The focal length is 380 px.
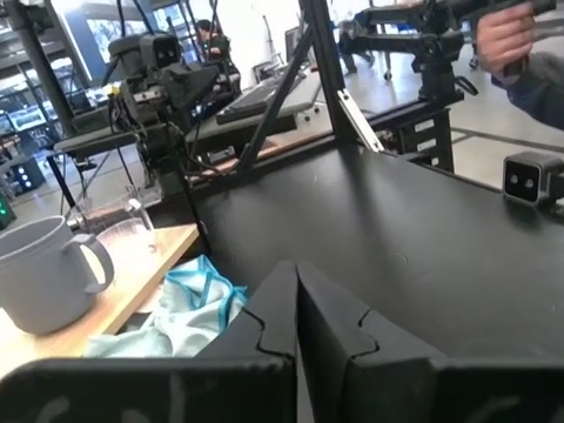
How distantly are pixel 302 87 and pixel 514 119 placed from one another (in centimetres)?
293.3

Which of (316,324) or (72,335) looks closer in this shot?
(316,324)

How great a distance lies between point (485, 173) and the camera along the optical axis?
2.510 m

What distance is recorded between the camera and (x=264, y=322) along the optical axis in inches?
2.70

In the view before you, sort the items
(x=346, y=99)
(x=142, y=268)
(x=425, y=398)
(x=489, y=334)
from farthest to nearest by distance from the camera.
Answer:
1. (x=346, y=99)
2. (x=142, y=268)
3. (x=489, y=334)
4. (x=425, y=398)

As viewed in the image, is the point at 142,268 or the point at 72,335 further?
the point at 142,268

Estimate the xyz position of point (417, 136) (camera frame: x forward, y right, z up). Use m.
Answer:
(0.852, 0.296, 0.164)

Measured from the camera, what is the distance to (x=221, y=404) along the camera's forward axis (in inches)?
1.40

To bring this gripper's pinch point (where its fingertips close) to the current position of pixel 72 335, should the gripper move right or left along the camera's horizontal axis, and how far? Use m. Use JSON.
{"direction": "left", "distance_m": 0.200}

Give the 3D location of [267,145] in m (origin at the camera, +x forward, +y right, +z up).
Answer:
(0.975, -0.039, 0.169)

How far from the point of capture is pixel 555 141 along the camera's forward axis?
2.673 meters

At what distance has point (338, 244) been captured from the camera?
1.458ft

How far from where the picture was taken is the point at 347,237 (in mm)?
453

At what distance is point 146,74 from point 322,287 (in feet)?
1.873

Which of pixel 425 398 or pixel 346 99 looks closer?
pixel 425 398

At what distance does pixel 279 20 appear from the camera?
151.08 inches

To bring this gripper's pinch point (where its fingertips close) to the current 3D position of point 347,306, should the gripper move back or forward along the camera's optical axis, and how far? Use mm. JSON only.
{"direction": "back", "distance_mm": 33}

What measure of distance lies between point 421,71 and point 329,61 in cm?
24.3

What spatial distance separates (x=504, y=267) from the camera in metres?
0.338

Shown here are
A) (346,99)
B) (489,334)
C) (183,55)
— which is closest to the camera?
(489,334)

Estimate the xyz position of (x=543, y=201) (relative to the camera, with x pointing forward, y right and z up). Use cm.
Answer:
(40.1, 26.6, 1.0)

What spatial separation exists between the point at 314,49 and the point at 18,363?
684mm

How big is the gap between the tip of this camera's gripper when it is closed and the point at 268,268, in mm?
333

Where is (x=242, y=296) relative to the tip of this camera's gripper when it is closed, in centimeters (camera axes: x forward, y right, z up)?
(24.3, -4.1, -5.9)

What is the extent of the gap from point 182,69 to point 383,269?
0.384 metres

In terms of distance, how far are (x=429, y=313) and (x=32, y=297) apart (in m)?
0.346

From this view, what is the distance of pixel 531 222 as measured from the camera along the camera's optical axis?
0.385 meters
